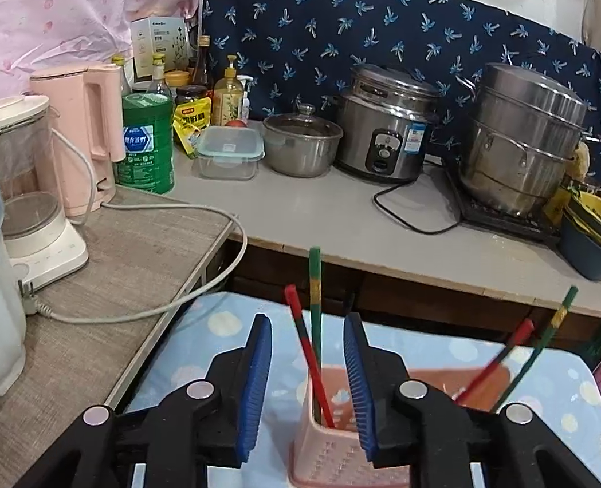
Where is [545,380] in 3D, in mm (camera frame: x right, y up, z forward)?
(376, -217, 419)

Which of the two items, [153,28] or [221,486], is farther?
[153,28]

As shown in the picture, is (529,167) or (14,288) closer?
(14,288)

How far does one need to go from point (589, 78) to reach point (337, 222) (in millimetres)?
972

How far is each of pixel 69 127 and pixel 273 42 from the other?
736 mm

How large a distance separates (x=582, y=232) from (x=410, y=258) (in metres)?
0.441

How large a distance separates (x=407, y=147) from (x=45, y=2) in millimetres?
817

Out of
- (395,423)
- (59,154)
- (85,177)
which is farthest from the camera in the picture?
(85,177)

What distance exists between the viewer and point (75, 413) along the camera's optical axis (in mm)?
257

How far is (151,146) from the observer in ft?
1.899

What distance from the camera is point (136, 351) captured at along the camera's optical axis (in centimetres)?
33.5

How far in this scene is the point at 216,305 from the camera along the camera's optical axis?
19.55 inches

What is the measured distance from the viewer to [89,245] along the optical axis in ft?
1.500

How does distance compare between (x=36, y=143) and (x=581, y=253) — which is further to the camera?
(x=581, y=253)

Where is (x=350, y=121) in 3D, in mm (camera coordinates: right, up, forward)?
(118, 287, 786)

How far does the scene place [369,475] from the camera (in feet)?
0.871

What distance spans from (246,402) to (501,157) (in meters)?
0.753

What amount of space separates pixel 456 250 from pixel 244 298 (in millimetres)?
410

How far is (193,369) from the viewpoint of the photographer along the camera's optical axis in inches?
15.56

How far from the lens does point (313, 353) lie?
24.5cm

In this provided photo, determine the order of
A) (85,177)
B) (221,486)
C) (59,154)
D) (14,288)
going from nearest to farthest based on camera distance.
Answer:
(14,288) → (221,486) → (59,154) → (85,177)

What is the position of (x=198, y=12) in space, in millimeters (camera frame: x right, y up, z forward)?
(-331, 737, 915)

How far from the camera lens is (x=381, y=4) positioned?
806 mm
